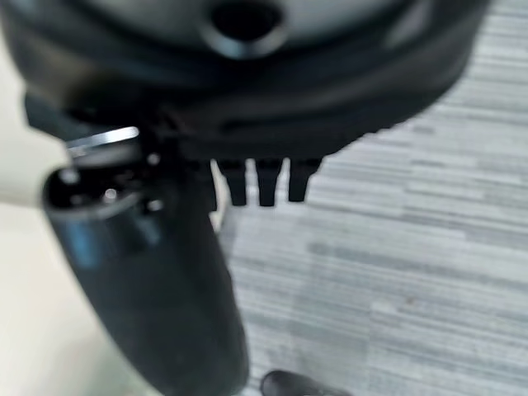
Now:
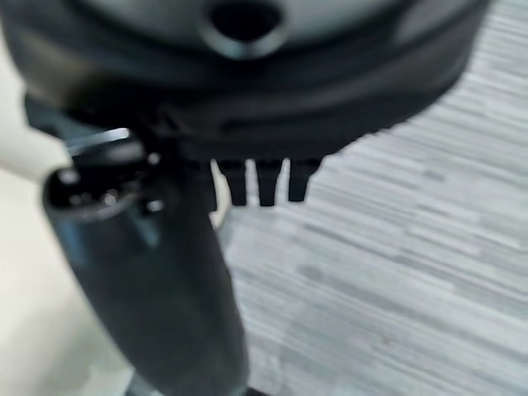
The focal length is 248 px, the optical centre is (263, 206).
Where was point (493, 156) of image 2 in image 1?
[478, 99]
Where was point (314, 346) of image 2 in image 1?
[338, 320]
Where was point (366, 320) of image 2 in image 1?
[384, 284]
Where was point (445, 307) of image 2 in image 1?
[460, 255]
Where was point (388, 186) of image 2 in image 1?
[381, 149]
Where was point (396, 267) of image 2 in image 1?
[404, 226]
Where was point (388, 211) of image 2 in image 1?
[385, 173]
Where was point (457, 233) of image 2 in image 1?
[457, 181]
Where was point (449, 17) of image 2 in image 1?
on the gripper
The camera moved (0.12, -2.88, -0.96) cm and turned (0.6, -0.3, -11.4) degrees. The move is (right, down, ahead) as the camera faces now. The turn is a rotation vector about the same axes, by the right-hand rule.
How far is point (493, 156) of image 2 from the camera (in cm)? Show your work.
In image 1: (478, 99)
Lens distortion: small
Corrected for the turn = (478, 99) rotated by (-0.6, 0.3, 11.4) degrees = (496, 146)
Disparity in y = 146 - 156 = -10 px
Pixels from centre = 146 - 206 = -60 px
Depth = (focal length * move down - pixels from centre * move ahead) / disparity = (248 * (-2.88) - (-60) * (-0.96)) / (-10) = (-714.24 - 57.6) / (-10) = -771.84 / (-10) = 77.2 cm
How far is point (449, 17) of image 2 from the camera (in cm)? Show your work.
In image 1: it moves with the camera, so can't triangulate
Depth by eye ~ 4.0 cm
